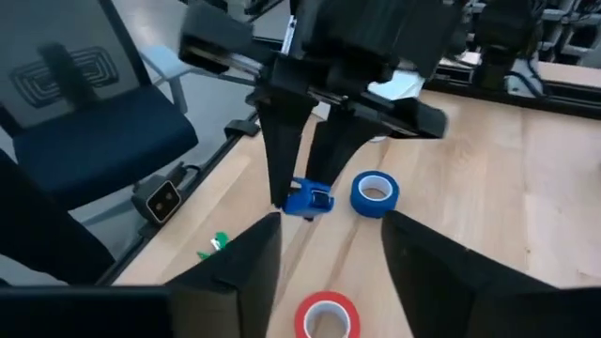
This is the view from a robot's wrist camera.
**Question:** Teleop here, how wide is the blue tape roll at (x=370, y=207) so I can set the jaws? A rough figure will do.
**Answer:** 6cm.

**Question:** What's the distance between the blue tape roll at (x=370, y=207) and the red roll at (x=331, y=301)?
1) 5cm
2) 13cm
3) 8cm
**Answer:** 2

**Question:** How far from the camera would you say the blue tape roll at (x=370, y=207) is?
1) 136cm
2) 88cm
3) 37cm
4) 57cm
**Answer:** 3

